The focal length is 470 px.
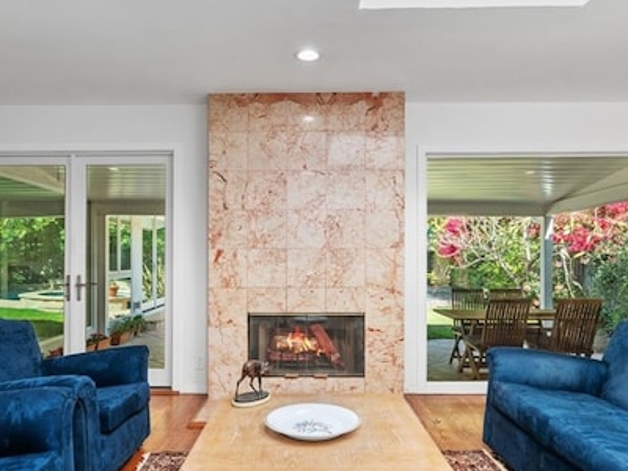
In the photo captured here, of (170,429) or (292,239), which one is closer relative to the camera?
(170,429)

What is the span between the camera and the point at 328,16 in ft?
8.20

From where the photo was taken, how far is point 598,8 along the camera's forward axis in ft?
8.06

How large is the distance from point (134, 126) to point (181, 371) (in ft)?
7.01

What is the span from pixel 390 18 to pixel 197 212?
2251mm

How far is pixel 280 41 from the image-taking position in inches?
110

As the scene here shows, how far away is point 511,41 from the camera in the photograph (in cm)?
283

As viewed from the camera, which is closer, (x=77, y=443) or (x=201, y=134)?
(x=77, y=443)

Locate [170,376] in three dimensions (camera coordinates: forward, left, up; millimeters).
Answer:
(4012, 1258, -1232)

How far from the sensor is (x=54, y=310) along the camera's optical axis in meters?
4.08

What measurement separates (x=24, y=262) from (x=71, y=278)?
0.47 metres

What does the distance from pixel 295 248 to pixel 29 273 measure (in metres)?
2.42

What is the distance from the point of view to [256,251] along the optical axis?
375cm

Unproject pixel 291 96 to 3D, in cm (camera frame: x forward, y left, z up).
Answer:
(377, 19, 110)

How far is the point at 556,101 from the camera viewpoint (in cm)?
395

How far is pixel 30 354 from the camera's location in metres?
2.60

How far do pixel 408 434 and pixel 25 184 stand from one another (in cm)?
389

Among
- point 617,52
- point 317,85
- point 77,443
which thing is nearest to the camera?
point 77,443

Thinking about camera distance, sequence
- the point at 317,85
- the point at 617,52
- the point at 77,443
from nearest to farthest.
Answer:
the point at 77,443
the point at 617,52
the point at 317,85

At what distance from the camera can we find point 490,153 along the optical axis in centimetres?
403

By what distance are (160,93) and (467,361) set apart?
3.45m

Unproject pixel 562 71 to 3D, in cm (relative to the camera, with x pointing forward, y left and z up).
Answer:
(331, -172, 113)

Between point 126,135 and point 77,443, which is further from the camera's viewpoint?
point 126,135
